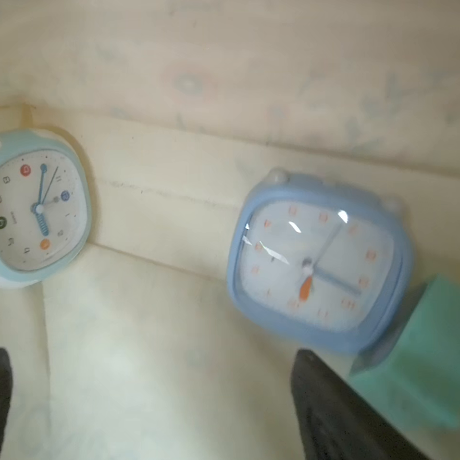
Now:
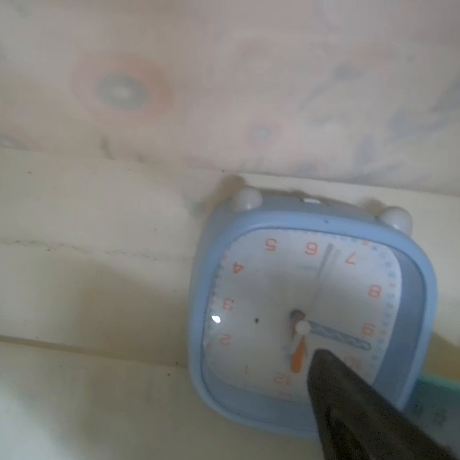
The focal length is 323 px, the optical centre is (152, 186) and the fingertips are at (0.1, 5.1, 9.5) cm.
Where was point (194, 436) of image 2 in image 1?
[229, 329]
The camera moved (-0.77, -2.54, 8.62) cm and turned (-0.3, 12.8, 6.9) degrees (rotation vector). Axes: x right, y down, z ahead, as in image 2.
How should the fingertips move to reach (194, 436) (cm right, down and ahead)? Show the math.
In image 1: (229, 329)
Lens distortion: small
With the camera's turn undone = (229, 329) rotated by (0.3, -12.8, -6.9) degrees = (171, 317)
Disparity in y = 317 − 436 = -119 px
Pixels from centre = 317 − 186 = 131 px
Depth = (focal length × move down − pixels from centre × move ahead) ÷ disparity = (323 × (-2.54) − 131 × 8.62) ÷ (-119) = (-820.42 − 1129.22) ÷ (-119) = -1949.64 ÷ (-119) = 16.4 cm
Right of the camera ≈ 2.2 cm
Down from the camera ≈ 11.8 cm
From the fingertips = (right, down, depth) − fingertips = (2.2, 11.8, 16.4) − (0.1, 5.1, 9.5) = (2.1, 6.7, 6.9) cm
Between the fingers? no
